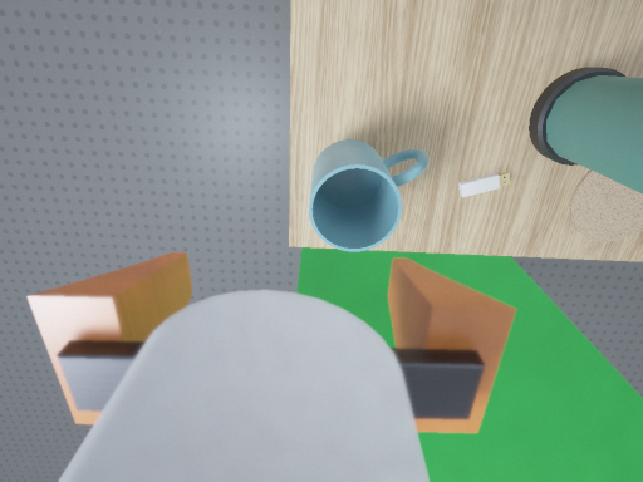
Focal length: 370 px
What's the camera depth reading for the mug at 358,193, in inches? 16.0 inches
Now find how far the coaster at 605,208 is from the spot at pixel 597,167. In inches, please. 5.5 inches
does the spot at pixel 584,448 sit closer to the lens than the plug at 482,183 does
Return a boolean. False
